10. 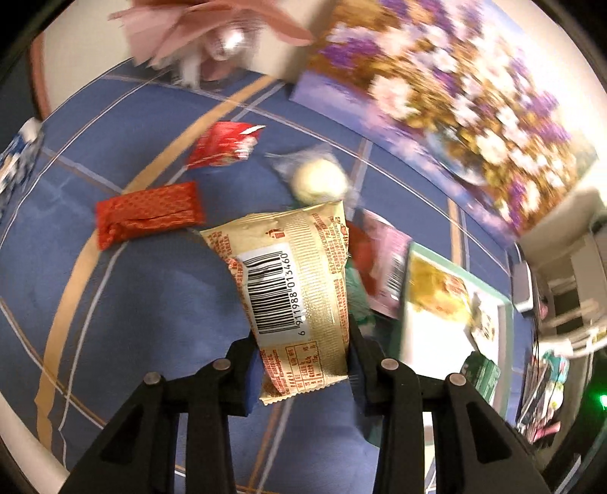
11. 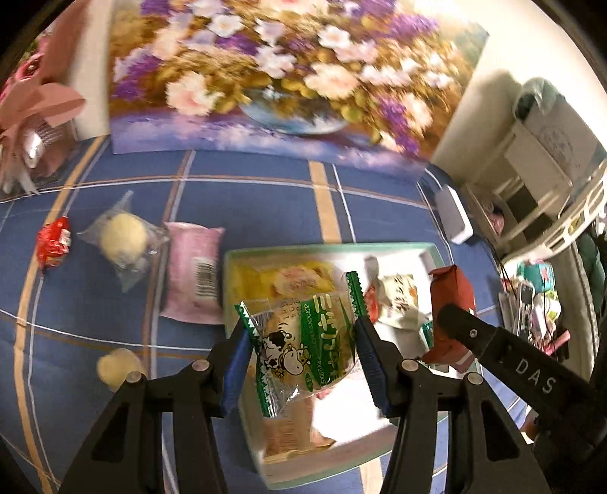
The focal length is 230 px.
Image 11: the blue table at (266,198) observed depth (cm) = 30.2
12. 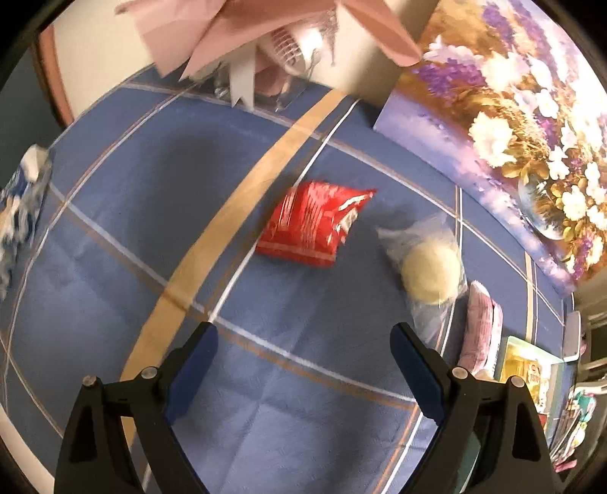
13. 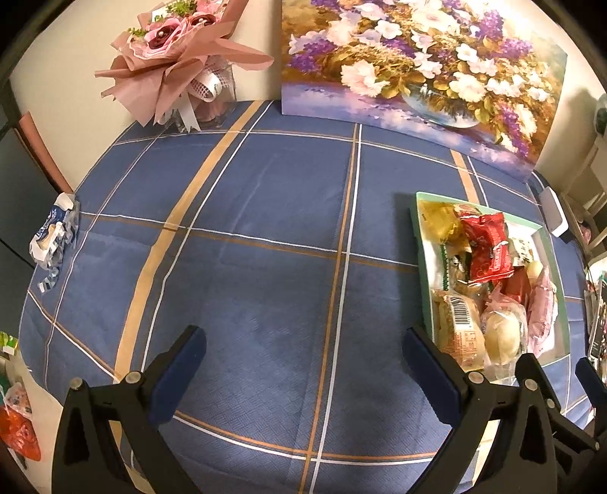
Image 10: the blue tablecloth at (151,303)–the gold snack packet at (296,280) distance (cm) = 19.2
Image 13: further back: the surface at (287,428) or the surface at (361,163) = surface at (361,163)
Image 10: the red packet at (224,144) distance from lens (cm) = 23.2
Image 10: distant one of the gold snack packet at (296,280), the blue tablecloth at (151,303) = blue tablecloth
